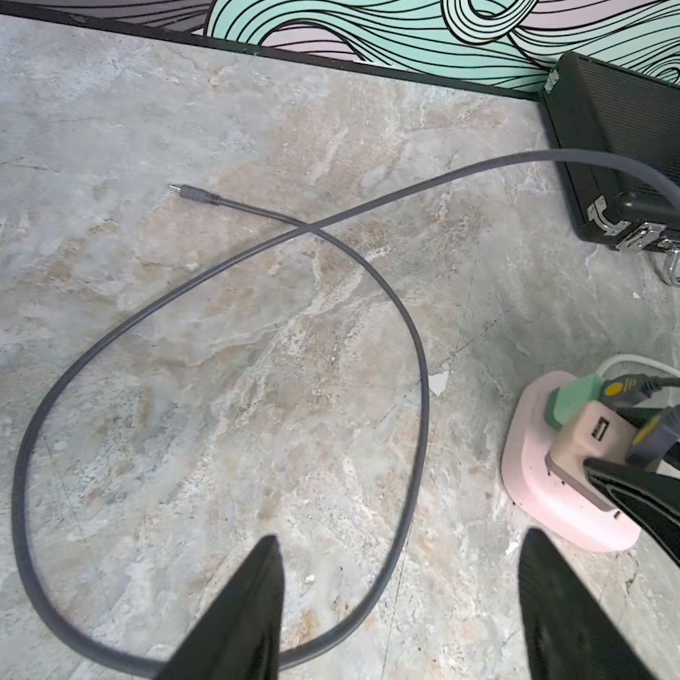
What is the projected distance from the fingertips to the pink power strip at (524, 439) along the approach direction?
About 6.5 inches
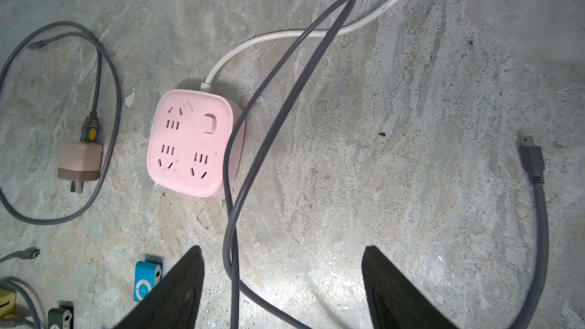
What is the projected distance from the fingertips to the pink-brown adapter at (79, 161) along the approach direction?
About 6.6 inches
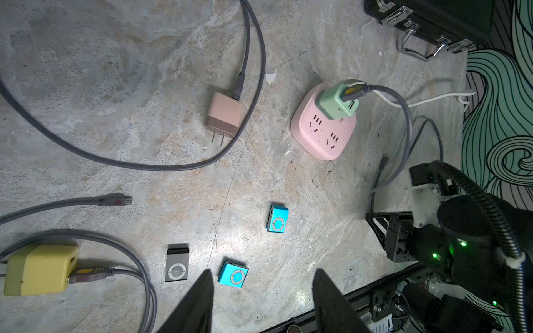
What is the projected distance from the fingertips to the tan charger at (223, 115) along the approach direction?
About 7.3 inches
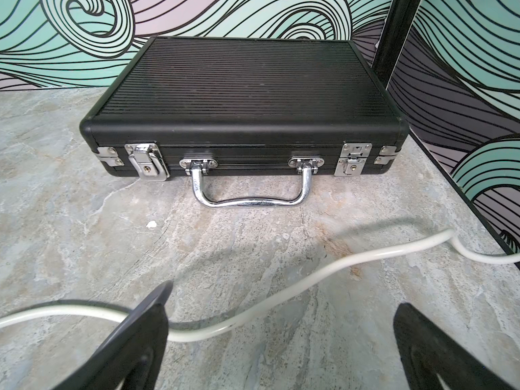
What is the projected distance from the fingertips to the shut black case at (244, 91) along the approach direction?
About 8.0 inches
